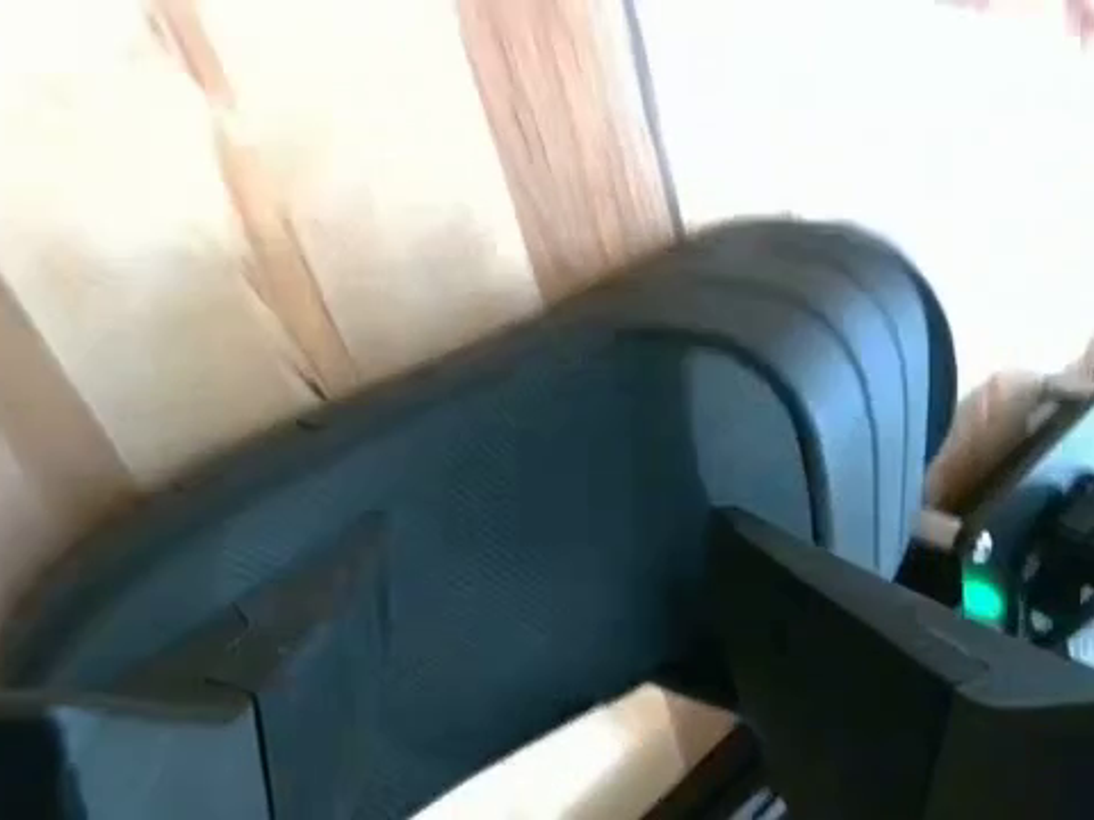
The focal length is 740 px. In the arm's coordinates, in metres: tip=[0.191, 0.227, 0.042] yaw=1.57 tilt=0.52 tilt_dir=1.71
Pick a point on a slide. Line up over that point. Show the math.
Slide: at (502, 525)
Where the gripper would land: (484, 480)
Offset right in the image ~ 0.003 m
Offset up in the image ~ -0.009 m
Image right, in the arm's axes = (cos(yaw), sin(yaw)) = (cos(1.57), sin(1.57)) = (0.001, 1.000)
Image up, in the arm's axes = (-sin(yaw), cos(yaw)) = (-1.000, 0.001)
Move = offset right * image right + offset up * image up = 0.003 * (0.001, 1.000) + (-0.009) * (-1.000, 0.001) = (0.009, 0.003) m
New position = tip + move = (0.191, 0.227) + (0.009, 0.003) = (0.200, 0.230) m
Distance to move = sqrt(0.009**2 + 0.003**2) = 0.009 m
Lined up before moving (within 0.02 m)? 0.009 < 0.02, so yes
